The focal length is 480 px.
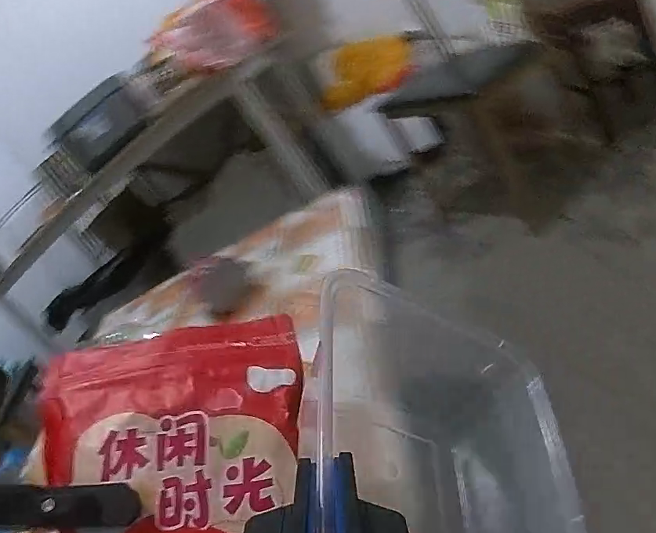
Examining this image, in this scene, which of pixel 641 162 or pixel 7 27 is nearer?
pixel 641 162

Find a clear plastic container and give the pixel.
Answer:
[467,403]

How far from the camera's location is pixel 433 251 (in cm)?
138.9

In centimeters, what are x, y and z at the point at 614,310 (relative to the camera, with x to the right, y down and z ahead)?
(56.8, 6.5, 83.6)

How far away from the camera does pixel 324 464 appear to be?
11.1cm

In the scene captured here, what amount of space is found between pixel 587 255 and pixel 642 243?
0.138 m

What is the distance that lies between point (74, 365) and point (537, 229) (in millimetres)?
1175

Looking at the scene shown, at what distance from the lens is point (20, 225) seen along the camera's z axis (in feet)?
4.527

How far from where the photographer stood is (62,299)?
1.569m

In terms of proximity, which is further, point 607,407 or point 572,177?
point 572,177

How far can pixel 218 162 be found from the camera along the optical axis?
2.128m

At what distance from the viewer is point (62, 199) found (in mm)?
1309

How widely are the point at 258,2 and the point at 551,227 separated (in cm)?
104.2

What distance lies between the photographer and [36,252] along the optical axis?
1.297 m

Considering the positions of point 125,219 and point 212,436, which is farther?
point 125,219

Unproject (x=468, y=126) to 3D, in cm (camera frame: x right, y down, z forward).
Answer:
(45.9, -47.8, 151.5)

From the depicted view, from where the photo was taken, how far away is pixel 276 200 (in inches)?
68.97

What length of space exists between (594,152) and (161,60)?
128.2 centimetres
